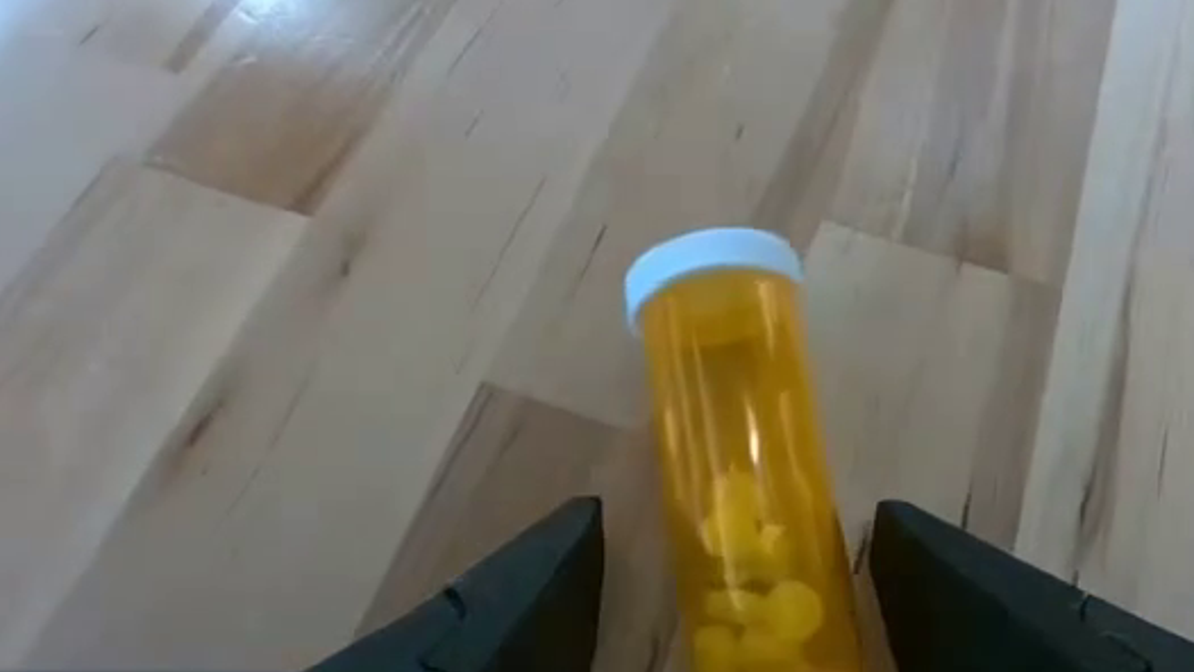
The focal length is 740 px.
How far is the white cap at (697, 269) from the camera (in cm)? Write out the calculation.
Physical size ≈ 2.5 cm
Endpoints: (626, 290), (789, 243)
Size in the image = √((789 - 626)² + (290 - 243)²) = 170 px
Distance from the camera = focal length · physical size / size in the image = 740 · 2.5 / 170 = 10.9 cm
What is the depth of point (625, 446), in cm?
11.6
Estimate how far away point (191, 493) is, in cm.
11.4
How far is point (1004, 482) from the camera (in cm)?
11.4
